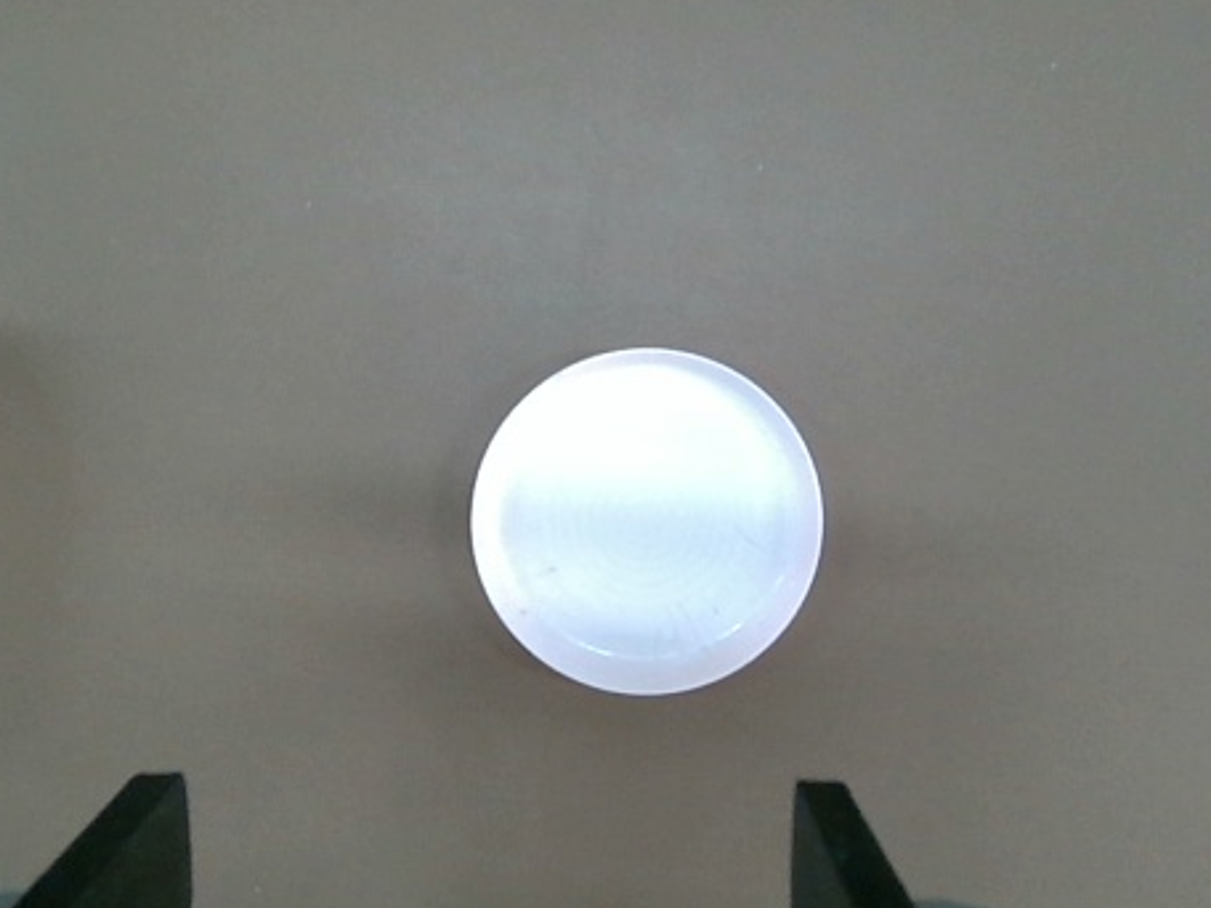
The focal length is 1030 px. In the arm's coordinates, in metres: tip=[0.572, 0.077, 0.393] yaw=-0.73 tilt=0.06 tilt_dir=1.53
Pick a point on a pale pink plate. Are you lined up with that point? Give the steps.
Pale pink plate: pixel (651, 524)
Going straight down, the gripper lands at: (573, 494)
Offset right in the image ≈ 0.043 m
Offset up in the image ≈ -0.017 m
Image right, in the arm's axes = (cos(yaw), sin(yaw)) = (cos(-0.73), sin(-0.73)) = (0.745, -0.667)
Image up, in the arm's axes = (-sin(yaw), cos(yaw)) = (0.667, 0.745)
Move = offset right × image right + offset up × image up = 0.043 × (0.745, -0.667) + (-0.017) × (0.667, 0.745) = (0.021, -0.041) m
Target = tip + move = (0.572, 0.077) + (0.021, -0.041) = (0.593, 0.036) m
Length of the move = √(0.021² + (-0.041)²) = 0.046 m
Lined up (within 0.02 m)? 0.046 ≥ 0.02, so no
